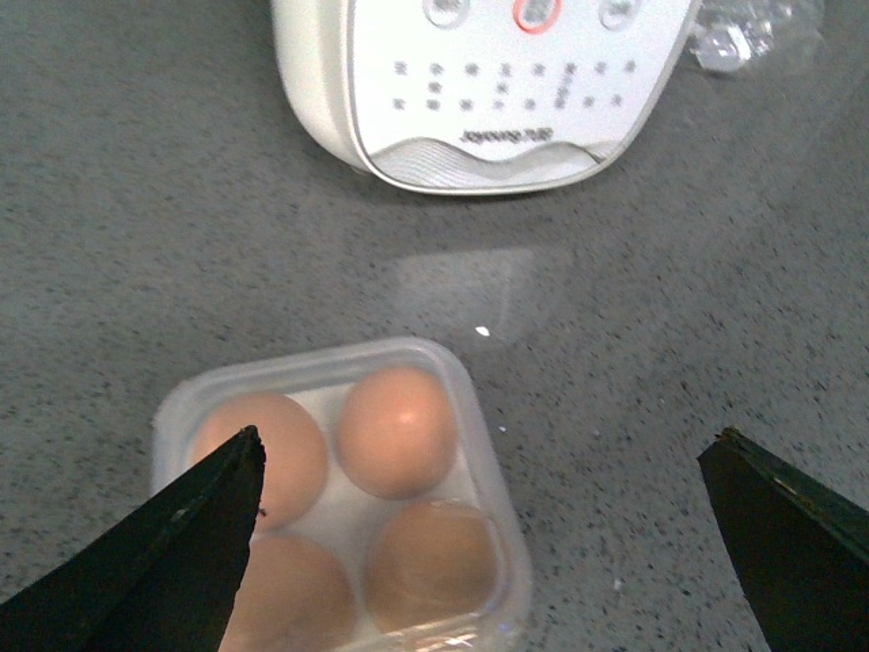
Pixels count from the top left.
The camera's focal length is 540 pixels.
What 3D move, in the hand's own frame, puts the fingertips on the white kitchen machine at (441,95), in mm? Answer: Head 5 mm left, 42 mm up and 178 mm forward.
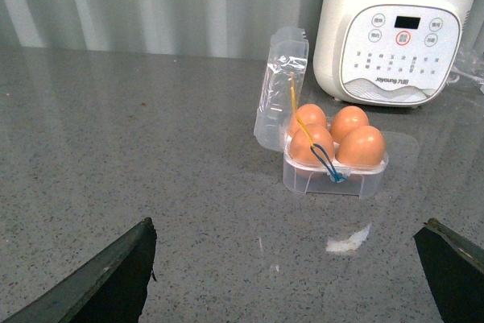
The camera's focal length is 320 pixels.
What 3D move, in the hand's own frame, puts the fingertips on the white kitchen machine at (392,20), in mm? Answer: Head 169 mm right, 22 mm up and 379 mm forward.
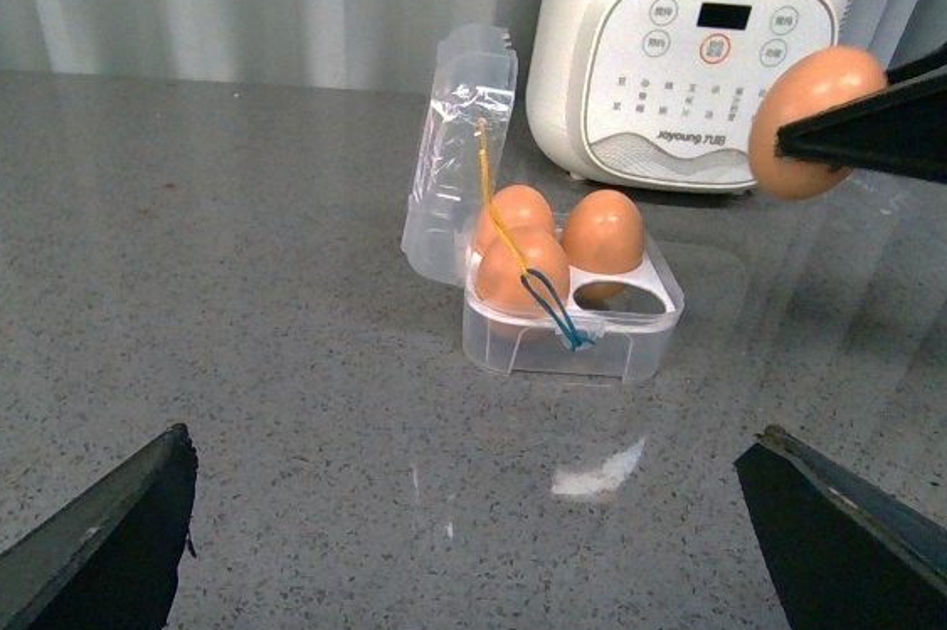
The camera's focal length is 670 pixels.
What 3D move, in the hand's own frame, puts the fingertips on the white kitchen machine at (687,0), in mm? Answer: Head 167 mm right, 28 mm up and 380 mm forward.
